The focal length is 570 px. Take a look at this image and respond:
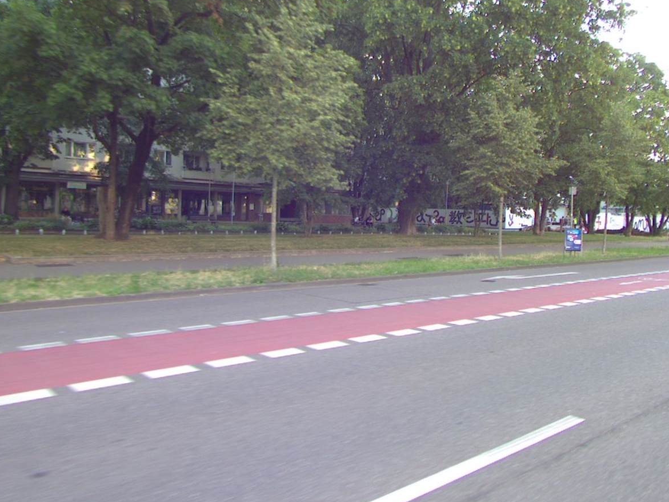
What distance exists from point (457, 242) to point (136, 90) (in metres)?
17.4

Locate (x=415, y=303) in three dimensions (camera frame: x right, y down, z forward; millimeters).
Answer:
(1469, 921, 10605)

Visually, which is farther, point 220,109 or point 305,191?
point 305,191

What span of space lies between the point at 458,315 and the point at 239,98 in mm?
8004

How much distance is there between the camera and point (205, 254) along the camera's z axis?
1790 centimetres

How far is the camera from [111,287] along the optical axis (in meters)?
10.6

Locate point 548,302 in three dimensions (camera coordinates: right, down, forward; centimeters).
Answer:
(403, 93, 1102)

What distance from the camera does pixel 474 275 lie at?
16353 millimetres

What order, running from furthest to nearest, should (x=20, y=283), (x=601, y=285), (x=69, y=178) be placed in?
1. (x=69, y=178)
2. (x=601, y=285)
3. (x=20, y=283)

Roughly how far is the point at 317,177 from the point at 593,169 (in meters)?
20.1

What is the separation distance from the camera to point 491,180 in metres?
21.0

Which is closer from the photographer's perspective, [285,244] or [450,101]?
[285,244]

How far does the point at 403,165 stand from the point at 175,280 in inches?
584

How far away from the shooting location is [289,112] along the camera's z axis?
13.4 meters

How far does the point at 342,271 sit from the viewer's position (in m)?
14.8

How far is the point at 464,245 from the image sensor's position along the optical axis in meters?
27.2

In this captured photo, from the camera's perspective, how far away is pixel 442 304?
413 inches

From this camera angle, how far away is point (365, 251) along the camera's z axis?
22.6 metres

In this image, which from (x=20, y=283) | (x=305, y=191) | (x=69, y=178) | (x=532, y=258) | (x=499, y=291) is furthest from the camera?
(x=69, y=178)

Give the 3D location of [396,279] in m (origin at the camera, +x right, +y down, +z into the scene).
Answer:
(1.60, 0.71, 15.07)

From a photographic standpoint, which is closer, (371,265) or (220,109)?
(220,109)

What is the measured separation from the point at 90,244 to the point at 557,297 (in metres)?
13.2

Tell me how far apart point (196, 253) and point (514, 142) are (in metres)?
11.8
